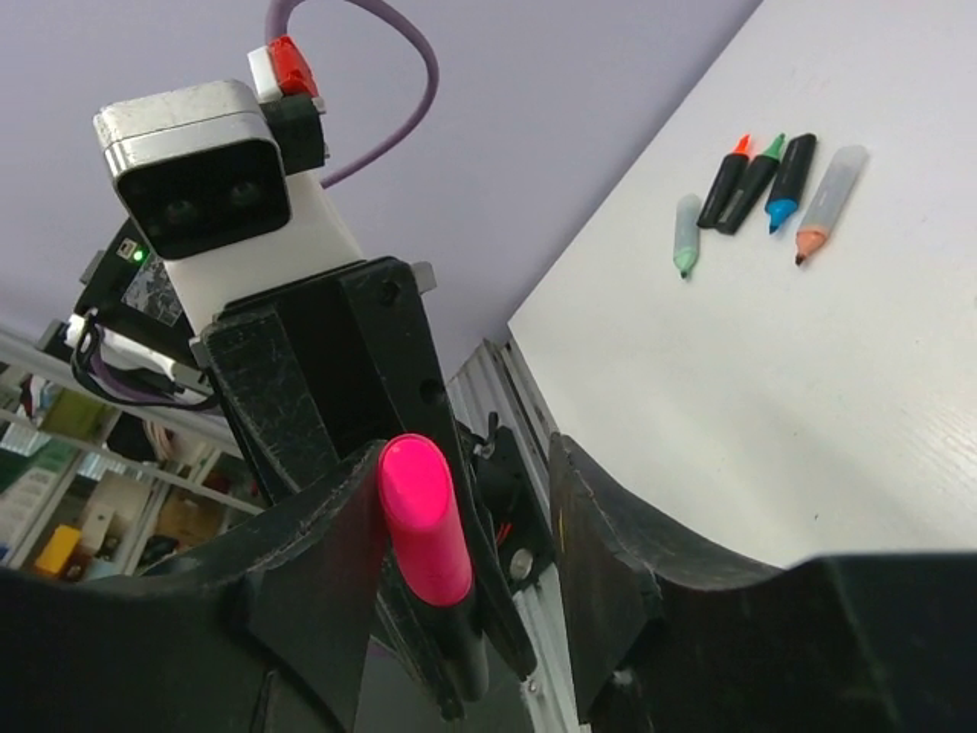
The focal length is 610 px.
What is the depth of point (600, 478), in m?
0.11
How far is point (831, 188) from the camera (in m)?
0.46
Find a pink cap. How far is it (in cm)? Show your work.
Pixel: (419, 503)
Opposite edges: (389, 529), (457, 513)
Apparent size = √((457 − 389)² + (529 − 513)²) = 70 px
True size ≈ 1.5 cm
Depth = focal length × true size ÷ apparent size = 610 × 1.5 ÷ 70 = 13.1 cm
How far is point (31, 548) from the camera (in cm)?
229.1
